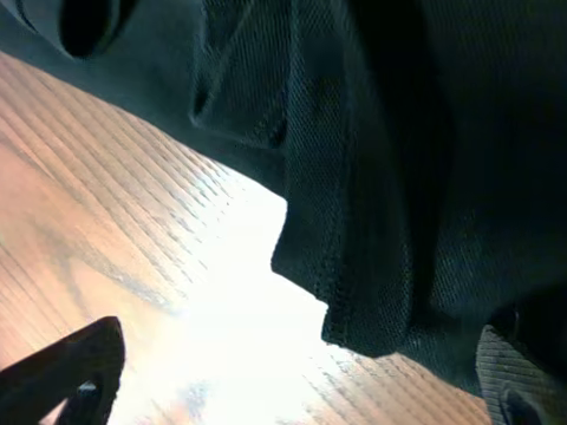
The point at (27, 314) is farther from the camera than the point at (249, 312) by 8 centimetres.
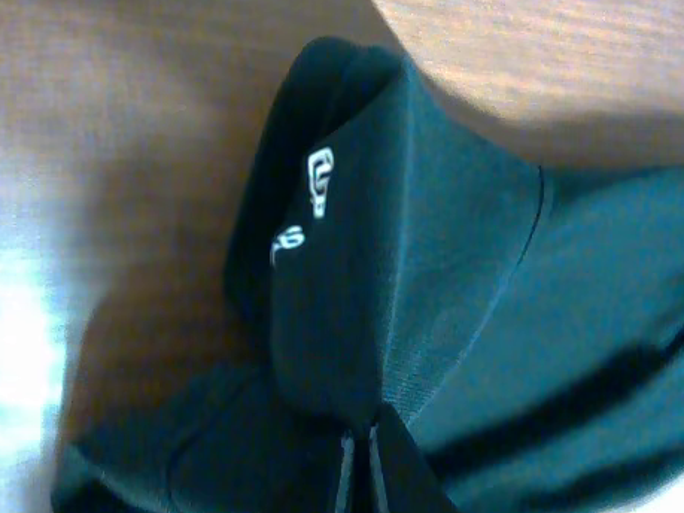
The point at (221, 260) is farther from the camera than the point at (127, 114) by 3 centimetres.
